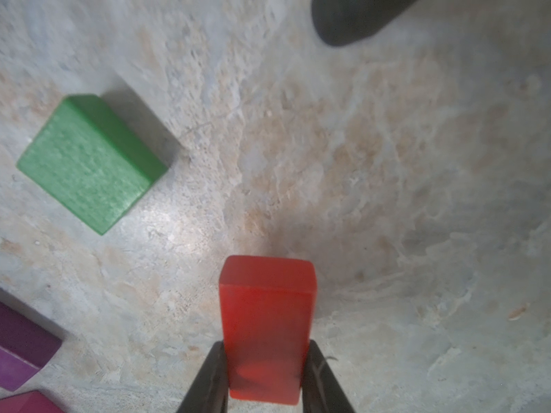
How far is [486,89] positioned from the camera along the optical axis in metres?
0.09

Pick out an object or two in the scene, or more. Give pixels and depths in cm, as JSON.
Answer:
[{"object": "green square", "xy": [92, 160], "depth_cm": 7.0}]

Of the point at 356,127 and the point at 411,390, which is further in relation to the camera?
the point at 411,390

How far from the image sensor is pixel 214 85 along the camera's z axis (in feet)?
0.27

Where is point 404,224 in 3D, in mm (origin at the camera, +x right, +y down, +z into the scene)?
(56, 8, 105)

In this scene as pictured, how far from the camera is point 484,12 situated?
8.0 centimetres

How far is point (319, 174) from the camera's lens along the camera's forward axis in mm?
95

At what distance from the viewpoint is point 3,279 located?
102mm

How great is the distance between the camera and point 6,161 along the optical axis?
8.4cm

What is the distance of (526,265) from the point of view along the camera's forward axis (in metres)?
0.12

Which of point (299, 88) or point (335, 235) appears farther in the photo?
point (335, 235)

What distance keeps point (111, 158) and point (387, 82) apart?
0.306 feet

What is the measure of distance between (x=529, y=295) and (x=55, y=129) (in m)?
0.21

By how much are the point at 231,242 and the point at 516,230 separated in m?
0.13

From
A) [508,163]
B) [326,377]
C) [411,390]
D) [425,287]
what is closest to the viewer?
[326,377]

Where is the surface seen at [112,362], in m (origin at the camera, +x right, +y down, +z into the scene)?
(-0.094, 0.084, 0.124)

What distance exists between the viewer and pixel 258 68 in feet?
0.26

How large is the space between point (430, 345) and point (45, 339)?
0.21m
